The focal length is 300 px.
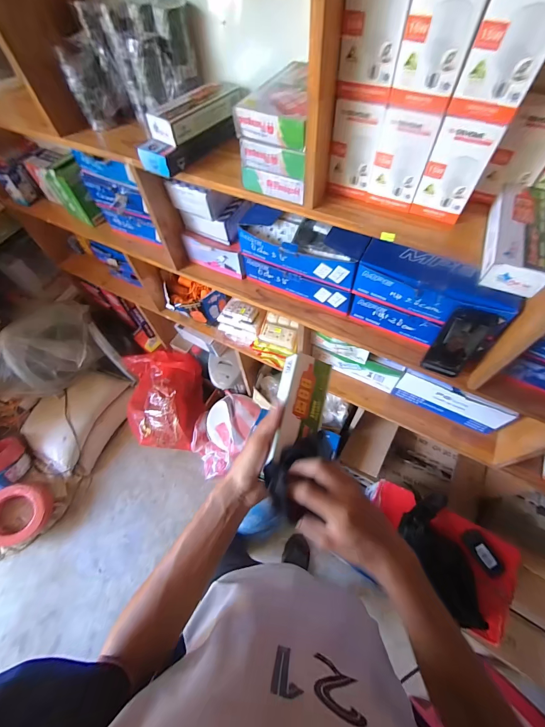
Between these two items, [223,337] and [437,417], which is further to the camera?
[223,337]

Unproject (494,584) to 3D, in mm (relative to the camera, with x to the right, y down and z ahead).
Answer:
(555, 549, 745)

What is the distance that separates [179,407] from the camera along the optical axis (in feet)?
4.646

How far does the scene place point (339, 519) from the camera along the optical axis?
0.320 metres

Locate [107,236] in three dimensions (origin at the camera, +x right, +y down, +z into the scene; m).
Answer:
(-0.531, -0.412, 0.963)

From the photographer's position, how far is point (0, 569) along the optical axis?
140.4 cm

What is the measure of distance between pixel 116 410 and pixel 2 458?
1.738ft

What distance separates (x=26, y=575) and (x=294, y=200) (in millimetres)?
1930

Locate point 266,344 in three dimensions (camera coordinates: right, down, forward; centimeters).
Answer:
(-1.6, -5.7, 89.4)

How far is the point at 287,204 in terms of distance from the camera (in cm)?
50.0

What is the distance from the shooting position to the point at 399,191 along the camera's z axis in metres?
0.445

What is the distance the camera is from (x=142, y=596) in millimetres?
365

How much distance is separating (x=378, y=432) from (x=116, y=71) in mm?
1201

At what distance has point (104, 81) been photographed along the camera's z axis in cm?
60.7

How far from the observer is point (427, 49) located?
32.0 centimetres

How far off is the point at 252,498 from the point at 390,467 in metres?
0.864

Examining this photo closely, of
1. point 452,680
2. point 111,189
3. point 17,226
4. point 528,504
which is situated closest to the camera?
point 452,680

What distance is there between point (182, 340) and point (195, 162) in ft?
3.268

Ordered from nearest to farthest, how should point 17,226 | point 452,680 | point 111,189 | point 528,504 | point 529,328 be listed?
point 452,680
point 529,328
point 111,189
point 528,504
point 17,226

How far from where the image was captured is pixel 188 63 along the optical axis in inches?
22.02

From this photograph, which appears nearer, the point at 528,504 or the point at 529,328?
the point at 529,328

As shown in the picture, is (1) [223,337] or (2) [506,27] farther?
(1) [223,337]

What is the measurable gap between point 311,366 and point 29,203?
3.990 ft
